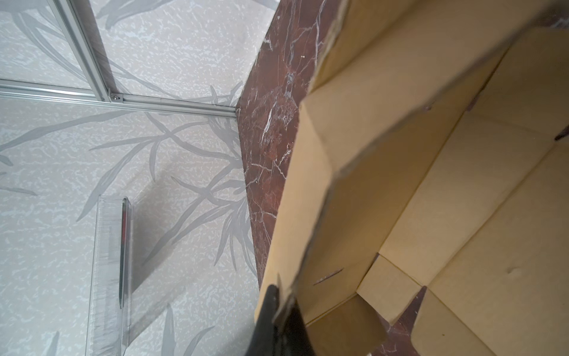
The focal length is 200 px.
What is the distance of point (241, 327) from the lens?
631mm

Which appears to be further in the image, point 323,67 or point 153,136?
point 153,136

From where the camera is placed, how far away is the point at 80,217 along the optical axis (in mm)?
533

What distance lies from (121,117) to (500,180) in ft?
2.735

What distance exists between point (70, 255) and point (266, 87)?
2.076 feet

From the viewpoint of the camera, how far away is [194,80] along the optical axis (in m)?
0.628

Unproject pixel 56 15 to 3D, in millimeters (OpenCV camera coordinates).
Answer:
(-410, -287, 374)

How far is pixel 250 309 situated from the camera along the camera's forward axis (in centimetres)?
65.5

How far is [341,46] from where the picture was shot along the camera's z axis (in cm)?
5.2

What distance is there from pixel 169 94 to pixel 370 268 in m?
0.728

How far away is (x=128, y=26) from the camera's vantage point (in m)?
0.452

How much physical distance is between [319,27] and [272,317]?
1.215 feet

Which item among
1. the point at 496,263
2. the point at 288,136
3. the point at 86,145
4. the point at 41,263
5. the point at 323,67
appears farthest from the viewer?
the point at 86,145

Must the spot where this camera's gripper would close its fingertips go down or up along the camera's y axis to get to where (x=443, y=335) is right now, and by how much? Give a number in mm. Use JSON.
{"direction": "down", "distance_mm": 73}

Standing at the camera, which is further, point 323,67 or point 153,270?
point 153,270

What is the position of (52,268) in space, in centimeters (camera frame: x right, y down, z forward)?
(-54.6, 20.4, 48.7)

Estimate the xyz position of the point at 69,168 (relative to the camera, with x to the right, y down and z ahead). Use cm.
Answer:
(-56.9, -2.8, 54.9)

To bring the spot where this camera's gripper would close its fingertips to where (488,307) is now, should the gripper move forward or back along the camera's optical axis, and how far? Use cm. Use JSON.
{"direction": "forward", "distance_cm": 5.3}

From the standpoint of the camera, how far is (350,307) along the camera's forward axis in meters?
0.223

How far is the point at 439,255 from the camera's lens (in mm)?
170

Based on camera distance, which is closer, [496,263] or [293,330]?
[293,330]

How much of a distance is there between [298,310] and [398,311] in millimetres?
182

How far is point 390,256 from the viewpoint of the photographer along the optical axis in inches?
7.82

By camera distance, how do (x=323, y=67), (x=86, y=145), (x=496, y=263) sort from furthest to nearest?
(x=86, y=145) → (x=496, y=263) → (x=323, y=67)

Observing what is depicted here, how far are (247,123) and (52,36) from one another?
46.1cm

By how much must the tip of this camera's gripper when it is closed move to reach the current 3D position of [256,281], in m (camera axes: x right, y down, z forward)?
(-0.069, 0.273, 0.587)

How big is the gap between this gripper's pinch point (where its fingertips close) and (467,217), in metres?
0.162
